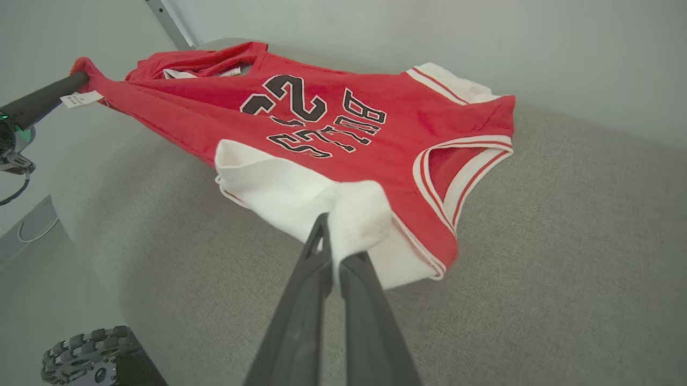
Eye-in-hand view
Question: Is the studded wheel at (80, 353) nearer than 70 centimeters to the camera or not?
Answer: yep

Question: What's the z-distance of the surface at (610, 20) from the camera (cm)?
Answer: 31.2

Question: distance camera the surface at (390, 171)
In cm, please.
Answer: 26.1

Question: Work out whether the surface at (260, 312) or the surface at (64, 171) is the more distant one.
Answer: surface at (64, 171)

